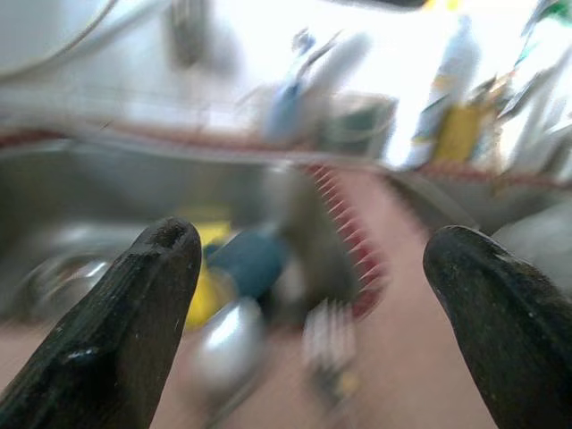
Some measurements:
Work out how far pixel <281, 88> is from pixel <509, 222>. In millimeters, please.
437 mm
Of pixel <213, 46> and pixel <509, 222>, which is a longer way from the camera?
pixel <509, 222>
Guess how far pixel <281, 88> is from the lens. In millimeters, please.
491 mm
